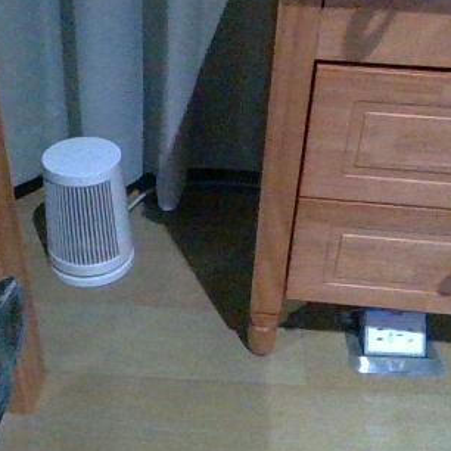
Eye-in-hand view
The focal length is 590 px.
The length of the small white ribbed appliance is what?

Around 221 mm, longest side.

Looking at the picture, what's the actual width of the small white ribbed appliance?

Maybe 118 mm.

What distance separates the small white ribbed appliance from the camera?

Its depth is about 821 mm.

